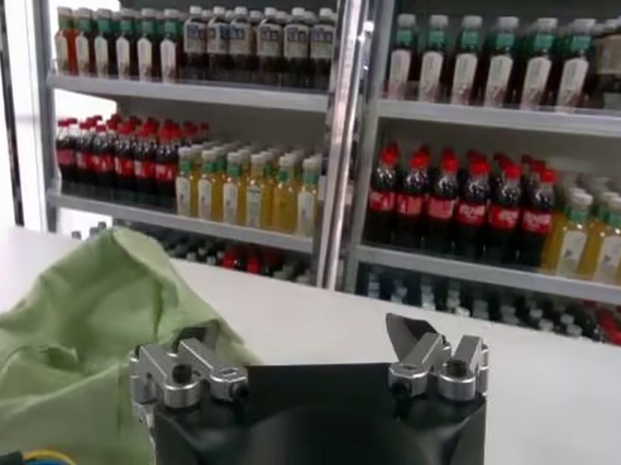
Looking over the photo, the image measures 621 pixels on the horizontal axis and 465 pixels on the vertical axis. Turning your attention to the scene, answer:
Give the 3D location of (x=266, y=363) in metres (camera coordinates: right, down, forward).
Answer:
(-0.047, 0.136, 0.433)

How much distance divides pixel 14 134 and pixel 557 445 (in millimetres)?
1430

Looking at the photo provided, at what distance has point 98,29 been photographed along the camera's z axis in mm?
1196

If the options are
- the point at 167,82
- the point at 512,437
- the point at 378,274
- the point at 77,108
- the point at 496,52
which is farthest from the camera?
the point at 77,108

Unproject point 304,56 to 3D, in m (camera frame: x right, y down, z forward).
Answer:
(-0.017, -0.446, 1.065)

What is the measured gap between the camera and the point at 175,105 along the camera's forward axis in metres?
1.47

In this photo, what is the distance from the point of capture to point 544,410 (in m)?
0.41

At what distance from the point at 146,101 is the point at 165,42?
427mm

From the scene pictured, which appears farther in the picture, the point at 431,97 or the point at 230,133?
the point at 230,133

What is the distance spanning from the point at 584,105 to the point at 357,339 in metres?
0.81

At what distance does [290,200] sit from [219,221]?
219mm

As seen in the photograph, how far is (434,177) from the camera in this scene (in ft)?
3.44

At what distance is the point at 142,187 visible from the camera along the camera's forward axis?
3.997 ft

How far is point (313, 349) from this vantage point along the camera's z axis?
0.46 metres

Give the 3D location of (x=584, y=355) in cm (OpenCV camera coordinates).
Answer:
(32.8, 14.8, 50.9)

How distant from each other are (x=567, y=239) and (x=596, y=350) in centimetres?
50.0

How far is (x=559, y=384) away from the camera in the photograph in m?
0.45

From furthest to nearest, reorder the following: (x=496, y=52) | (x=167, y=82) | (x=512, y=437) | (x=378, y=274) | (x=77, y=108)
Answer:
(x=77, y=108)
(x=378, y=274)
(x=167, y=82)
(x=496, y=52)
(x=512, y=437)

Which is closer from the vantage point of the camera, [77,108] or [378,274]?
[378,274]

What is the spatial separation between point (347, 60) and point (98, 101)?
1.30 m

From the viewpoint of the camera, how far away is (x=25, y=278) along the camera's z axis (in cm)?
55.9

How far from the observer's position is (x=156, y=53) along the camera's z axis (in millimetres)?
1157

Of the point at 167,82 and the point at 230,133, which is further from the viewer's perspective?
the point at 230,133
